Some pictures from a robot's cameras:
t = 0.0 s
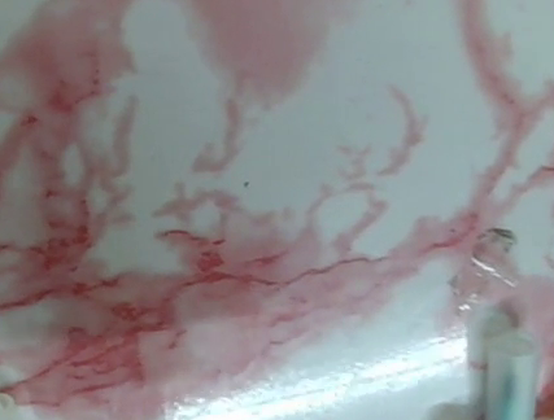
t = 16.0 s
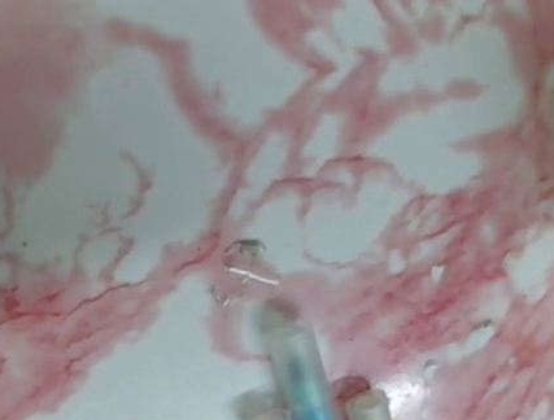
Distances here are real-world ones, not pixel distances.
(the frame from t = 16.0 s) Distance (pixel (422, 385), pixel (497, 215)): 0.072 meters.
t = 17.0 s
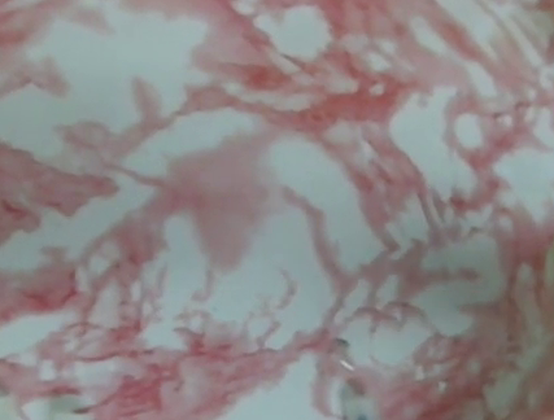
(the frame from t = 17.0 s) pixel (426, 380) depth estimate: 0.282 meters.
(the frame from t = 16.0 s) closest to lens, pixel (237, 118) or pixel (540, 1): Pixel (237, 118).
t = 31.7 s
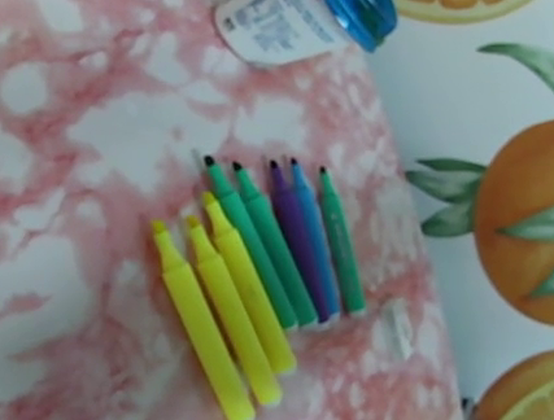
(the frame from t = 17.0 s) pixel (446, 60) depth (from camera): 0.368 meters.
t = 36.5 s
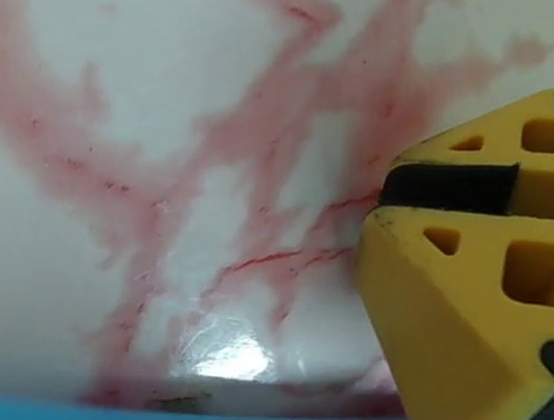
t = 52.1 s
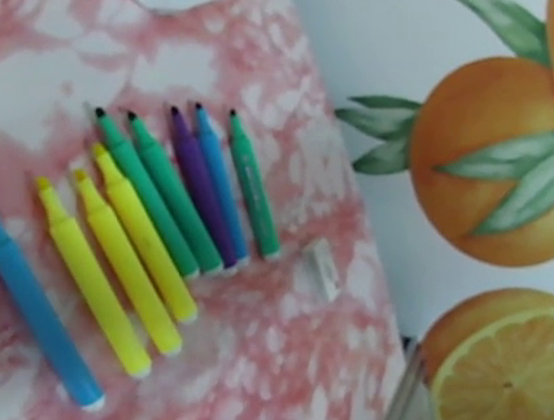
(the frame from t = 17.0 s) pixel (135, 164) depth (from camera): 0.241 meters.
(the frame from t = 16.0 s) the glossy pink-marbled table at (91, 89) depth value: 0.153 meters.
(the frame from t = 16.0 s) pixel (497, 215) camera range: 0.207 meters.
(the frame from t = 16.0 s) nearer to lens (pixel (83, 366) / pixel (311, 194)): Pixel (83, 366).
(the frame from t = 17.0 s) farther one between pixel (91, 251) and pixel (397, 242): Pixel (397, 242).
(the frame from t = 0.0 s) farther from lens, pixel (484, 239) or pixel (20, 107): Pixel (484, 239).
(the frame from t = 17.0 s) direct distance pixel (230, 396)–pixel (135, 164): 0.111 meters.
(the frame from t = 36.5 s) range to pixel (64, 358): 0.071 meters.
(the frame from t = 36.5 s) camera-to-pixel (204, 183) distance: 0.078 meters.
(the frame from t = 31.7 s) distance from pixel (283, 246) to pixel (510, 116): 0.425 meters.
